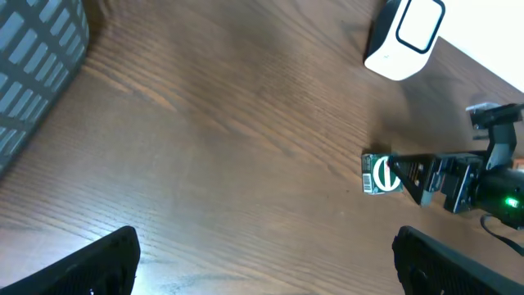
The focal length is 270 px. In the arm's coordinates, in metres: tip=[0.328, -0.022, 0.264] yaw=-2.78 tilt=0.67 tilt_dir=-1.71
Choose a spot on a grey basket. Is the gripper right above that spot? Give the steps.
Grey basket: pixel (44, 29)
Spot straight below the gripper: (187, 195)
Error right in the picture ~ -0.125 m
Error up in the picture ~ 0.134 m
Picture right, in the arm's axes = (cos(yaw), sin(yaw)) = (cos(-2.78), sin(-2.78)) = (-0.935, -0.354)
Picture up, in the arm's axes = (-sin(yaw), cos(yaw)) = (0.354, -0.935)
Move = error right * picture right + error up * picture up = -0.125 * (-0.935, -0.354) + 0.134 * (0.354, -0.935) = (0.164, -0.081) m
New position = tip + move = (0.328, -0.022) + (0.164, -0.081) = (0.492, -0.103) m
Distance to move = sqrt(0.164**2 + (-0.081)**2) = 0.183 m
Lined up (within 0.02 m)? 0.183 >= 0.02, so no
